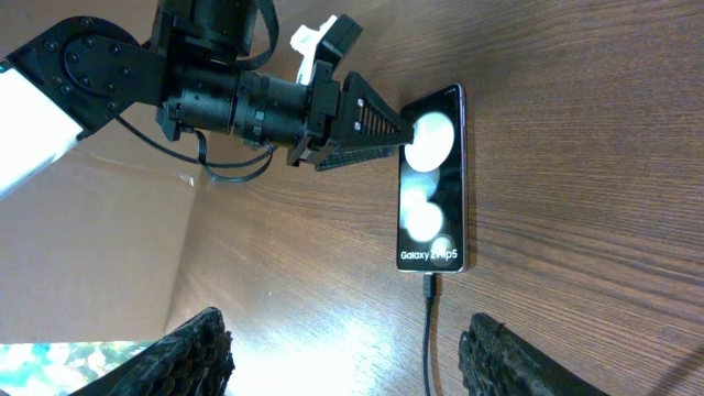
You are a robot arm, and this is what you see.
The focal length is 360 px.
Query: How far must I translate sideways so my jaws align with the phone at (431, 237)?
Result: 3 inches to the right
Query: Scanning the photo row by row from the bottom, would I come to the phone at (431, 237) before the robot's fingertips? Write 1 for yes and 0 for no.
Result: 0
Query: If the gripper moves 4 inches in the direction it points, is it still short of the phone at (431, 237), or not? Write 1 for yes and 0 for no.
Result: 1
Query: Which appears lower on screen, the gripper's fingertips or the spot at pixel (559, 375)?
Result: the spot at pixel (559, 375)
